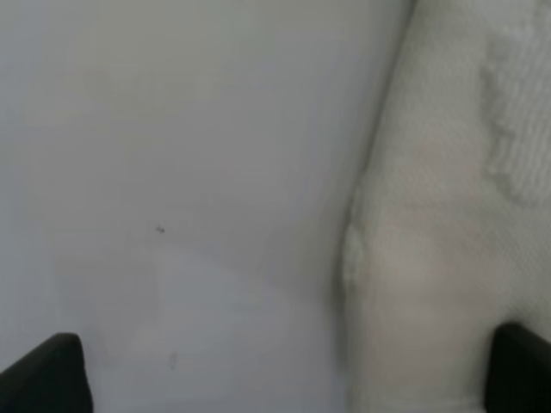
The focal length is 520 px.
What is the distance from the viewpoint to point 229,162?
0.115 meters

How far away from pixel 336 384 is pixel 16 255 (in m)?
0.086

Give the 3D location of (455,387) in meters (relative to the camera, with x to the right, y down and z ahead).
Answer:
(0.038, 0.039, 0.115)

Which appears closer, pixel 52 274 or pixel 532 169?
pixel 532 169

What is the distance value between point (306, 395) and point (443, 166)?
70 millimetres

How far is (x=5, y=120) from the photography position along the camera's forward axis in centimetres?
11.9

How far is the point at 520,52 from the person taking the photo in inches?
3.73

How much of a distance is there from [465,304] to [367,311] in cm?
2.0

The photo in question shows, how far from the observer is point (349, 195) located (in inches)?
4.52

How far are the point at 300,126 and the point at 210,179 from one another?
0.078 feet

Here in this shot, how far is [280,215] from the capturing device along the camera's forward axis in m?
0.118

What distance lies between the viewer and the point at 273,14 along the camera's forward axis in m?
0.103

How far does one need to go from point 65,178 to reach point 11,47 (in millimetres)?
30

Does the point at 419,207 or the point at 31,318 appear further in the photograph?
the point at 31,318

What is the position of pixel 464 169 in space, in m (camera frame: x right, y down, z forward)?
(0.036, -0.007, 0.103)

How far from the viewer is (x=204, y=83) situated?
0.361 feet

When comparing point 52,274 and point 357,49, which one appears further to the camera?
point 52,274

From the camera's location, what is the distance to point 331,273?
122 millimetres

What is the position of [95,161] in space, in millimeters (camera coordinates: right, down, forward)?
(-41, -11, 120)

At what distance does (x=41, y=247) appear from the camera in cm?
13.0

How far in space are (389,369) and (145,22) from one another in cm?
8.9
